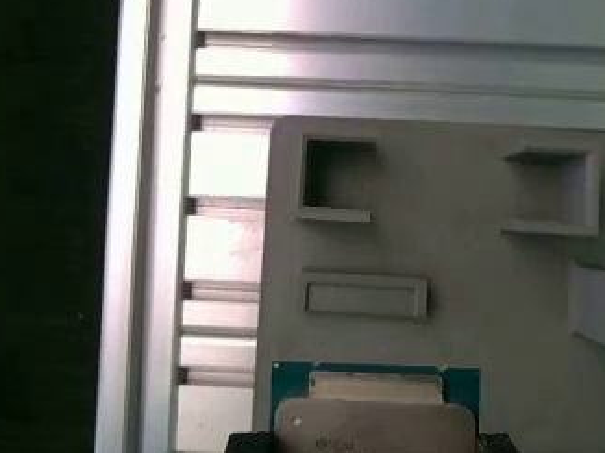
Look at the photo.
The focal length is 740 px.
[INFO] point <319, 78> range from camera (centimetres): 34.7
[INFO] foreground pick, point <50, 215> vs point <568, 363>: point <568, 363>
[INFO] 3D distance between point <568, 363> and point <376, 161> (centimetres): 12.8
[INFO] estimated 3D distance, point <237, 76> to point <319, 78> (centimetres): 3.9
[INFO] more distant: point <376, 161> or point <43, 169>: point <43, 169>
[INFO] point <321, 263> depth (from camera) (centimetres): 34.2
